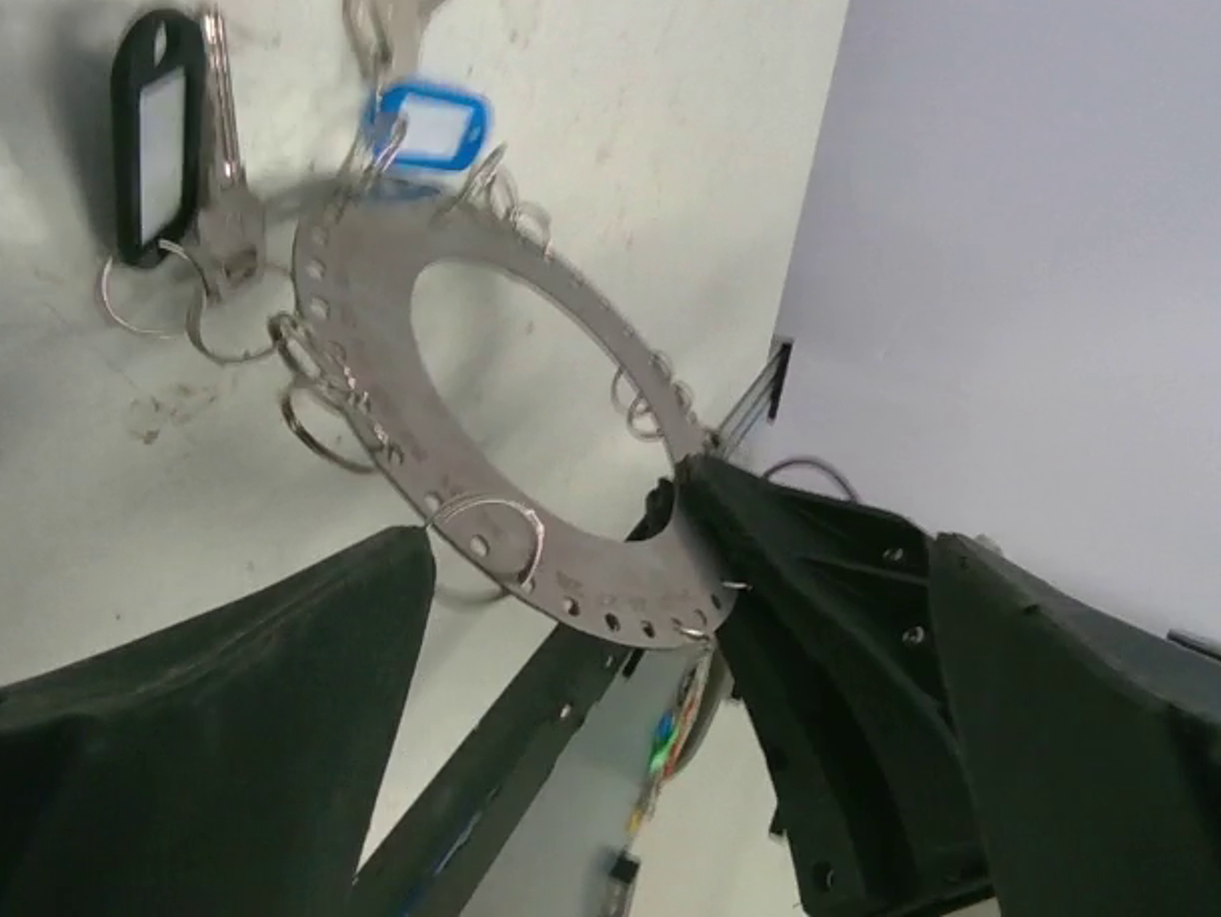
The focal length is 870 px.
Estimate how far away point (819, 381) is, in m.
0.901
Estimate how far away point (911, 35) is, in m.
0.738
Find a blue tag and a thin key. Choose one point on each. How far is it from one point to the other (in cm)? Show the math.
Blue tag: at (445, 115), depth ≈ 23.4 cm
Thin key: at (233, 207), depth ≈ 17.7 cm
Offset in the image plane ≈ 4.9 cm
Depth offset = 23.4 − 17.7 = 5.7 cm
Total distance = √(offset in the image plane² + depth offset²) = √(4.9² + 5.7²) = 7.5 cm
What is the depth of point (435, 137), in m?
0.234
